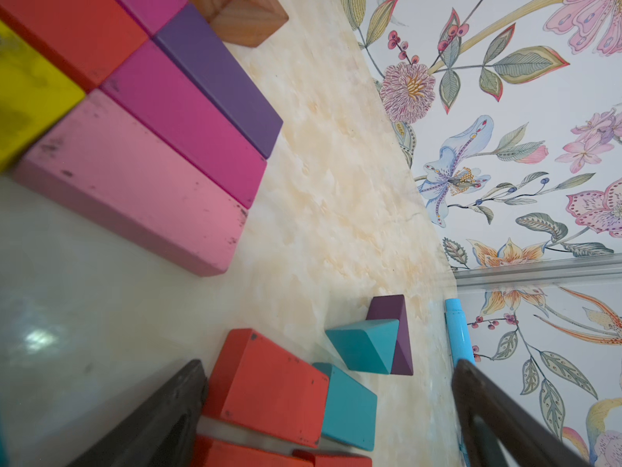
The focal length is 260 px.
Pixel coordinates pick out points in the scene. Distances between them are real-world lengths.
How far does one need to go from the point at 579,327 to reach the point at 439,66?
0.536 metres

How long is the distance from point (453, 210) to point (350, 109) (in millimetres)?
370

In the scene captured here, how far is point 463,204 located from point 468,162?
0.312 ft

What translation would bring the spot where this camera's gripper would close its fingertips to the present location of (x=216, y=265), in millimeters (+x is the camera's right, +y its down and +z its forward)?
(-42, -37, 4)

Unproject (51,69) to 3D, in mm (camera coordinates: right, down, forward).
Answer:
(-66, -40, 72)

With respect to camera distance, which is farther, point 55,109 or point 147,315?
point 147,315

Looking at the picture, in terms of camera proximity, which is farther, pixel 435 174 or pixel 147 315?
pixel 435 174

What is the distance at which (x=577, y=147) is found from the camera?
371 mm

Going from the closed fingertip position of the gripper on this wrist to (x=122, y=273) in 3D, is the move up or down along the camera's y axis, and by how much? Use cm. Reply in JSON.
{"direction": "up", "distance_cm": 3.6}

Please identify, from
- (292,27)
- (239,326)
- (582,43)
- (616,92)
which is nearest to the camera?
(239,326)

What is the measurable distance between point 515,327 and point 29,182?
723 mm

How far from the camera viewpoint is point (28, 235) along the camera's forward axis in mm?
74

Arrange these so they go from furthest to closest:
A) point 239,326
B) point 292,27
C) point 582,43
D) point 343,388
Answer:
point 582,43 → point 292,27 → point 343,388 → point 239,326

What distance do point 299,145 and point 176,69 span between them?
9.3 cm

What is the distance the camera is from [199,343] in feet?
0.344

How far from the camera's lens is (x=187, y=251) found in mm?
93

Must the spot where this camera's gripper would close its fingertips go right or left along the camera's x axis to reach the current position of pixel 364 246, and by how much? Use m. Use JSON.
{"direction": "right", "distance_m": 0.043}

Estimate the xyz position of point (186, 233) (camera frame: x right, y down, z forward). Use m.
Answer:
(-0.042, 0.000, 0.093)

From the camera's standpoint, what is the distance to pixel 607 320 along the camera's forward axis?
1.506ft

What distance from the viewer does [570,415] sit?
0.421 m

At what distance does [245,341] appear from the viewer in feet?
0.341

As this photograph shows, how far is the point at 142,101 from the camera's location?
0.088 m

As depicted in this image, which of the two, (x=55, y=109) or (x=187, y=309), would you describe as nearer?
(x=55, y=109)

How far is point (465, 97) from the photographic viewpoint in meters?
0.371

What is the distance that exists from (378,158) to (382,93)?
0.527ft

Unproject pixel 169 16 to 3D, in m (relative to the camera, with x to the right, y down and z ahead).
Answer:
(-0.053, -0.076, 0.101)

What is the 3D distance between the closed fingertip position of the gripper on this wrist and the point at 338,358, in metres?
0.084
